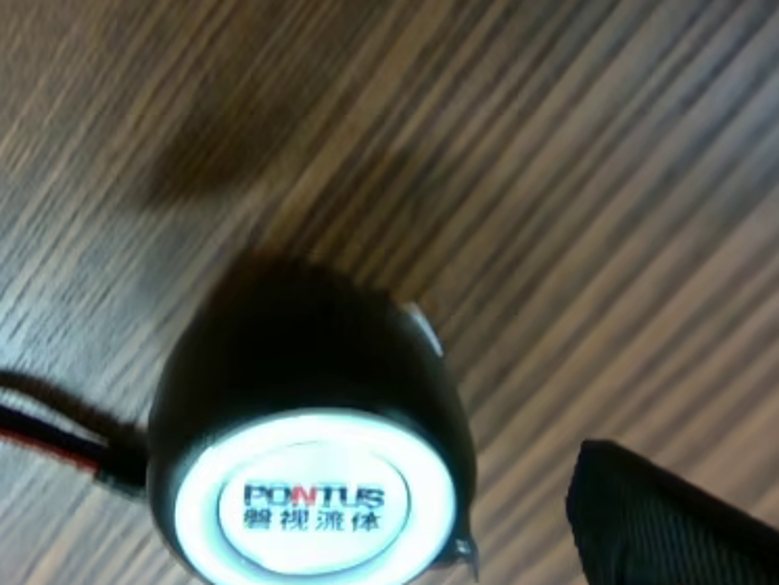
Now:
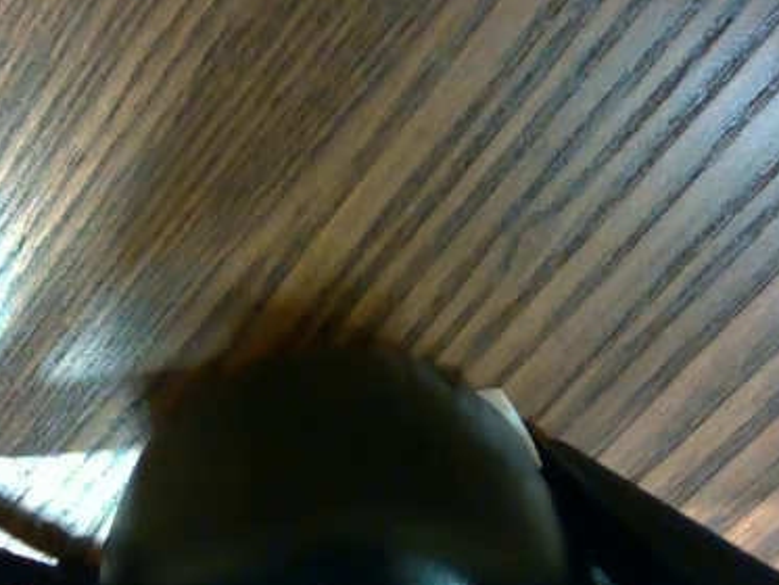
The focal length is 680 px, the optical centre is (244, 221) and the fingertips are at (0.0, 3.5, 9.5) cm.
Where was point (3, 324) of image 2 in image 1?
[61, 276]
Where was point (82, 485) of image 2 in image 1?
[123, 388]
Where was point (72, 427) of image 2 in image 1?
[113, 346]
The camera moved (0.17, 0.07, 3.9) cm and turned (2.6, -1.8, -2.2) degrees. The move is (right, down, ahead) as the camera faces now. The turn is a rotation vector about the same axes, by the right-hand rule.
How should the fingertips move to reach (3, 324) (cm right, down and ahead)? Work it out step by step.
Same point in image 1: (61, 276)
Lens distortion: small
Without the rotation = (61, 276) rotated by (-2.6, 1.8, 2.2) degrees = (80, 300)
Parallax in x = 80 - 3 = 77 px
Pixels from centre = 80 - 244 = -164 px
Depth = (focal length * move right - pixels from centre * move ahead) / parallax = (680 * 0.17 - (-164) * 3.9) / 77 = (115.6 - (-639.6)) / 77 = 755.2 / 77 = 9.8 cm
Right of the camera = (x - centre x) * depth / focal length = (3 - 244) * 9.8 / 680 = -3.5 cm
Down from the camera = (y - centre y) * depth / focal length = (324 - 221) * 9.8 / 680 = 1.5 cm
Offset = (right, down, depth) - fingertips = (-3.5, 1.5, 9.8) - (0.0, 3.5, 9.5) = (-3.5, -2.0, 0.3) cm
Between the fingers? maybe
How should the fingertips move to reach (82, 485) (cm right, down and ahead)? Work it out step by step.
Same point in image 1: (123, 388)
Lens distortion: small
Without the rotation = (123, 388) rotated by (-2.6, 1.8, 2.2) degrees = (137, 416)
Parallax in y = 416 - 485 = -69 px
Pixels from centre = 416 - 221 = 195 px
Depth = (focal length * move down - pixels from centre * move ahead) / parallax = (680 * 0.07 - 195 * 3.9) / (-69) = (47.6 - 760.5) / (-69) = -712.9 / (-69) = 10.3 cm
Right of the camera = (x - centre x) * depth / focal length = (82 - 244) * 10.3 / 680 = -2.5 cm
Down from the camera = (y - centre y) * depth / focal length = (485 - 221) * 10.3 / 680 = 4.0 cm
Offset = (right, down, depth) - fingertips = (-2.5, 4.0, 10.3) - (0.0, 3.5, 9.5) = (-2.5, 0.5, 0.8) cm
Between the fingers? maybe
